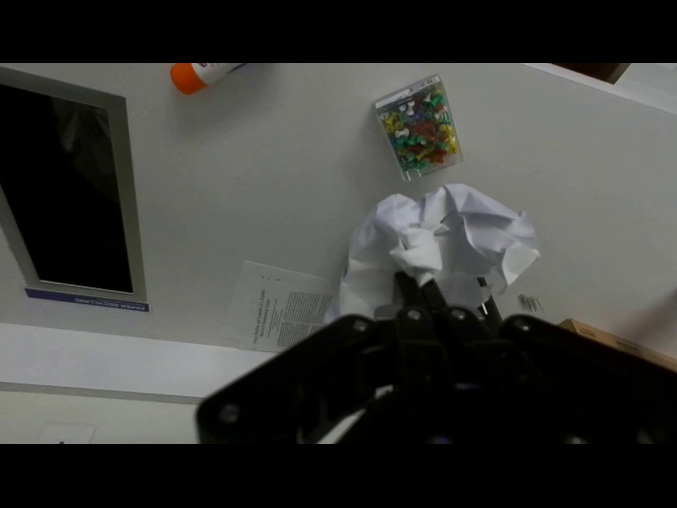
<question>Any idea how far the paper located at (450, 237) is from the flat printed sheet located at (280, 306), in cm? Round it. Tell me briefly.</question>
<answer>Best guess: 50 cm.</answer>
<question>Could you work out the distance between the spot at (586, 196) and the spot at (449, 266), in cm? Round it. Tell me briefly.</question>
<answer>Around 42 cm, point to point.</answer>
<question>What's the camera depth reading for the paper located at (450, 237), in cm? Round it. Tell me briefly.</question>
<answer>Somewhere near 17 cm.</answer>
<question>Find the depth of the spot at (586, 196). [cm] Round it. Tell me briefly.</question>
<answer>Estimated at 49 cm.</answer>
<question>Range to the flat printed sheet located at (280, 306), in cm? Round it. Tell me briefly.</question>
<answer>64 cm.</answer>
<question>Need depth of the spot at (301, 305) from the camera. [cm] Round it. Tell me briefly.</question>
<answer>Close to 64 cm.</answer>
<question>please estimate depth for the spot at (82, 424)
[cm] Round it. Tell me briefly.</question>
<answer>Looks like 61 cm.</answer>
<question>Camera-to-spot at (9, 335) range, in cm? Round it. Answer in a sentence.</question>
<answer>The depth is 64 cm.</answer>
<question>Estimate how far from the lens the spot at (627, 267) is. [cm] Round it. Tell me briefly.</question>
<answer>Estimated at 60 cm.</answer>
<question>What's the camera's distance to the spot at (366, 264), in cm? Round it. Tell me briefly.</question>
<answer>Depth: 18 cm.</answer>
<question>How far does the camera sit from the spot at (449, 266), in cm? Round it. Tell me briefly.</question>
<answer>17 cm, roughly.</answer>
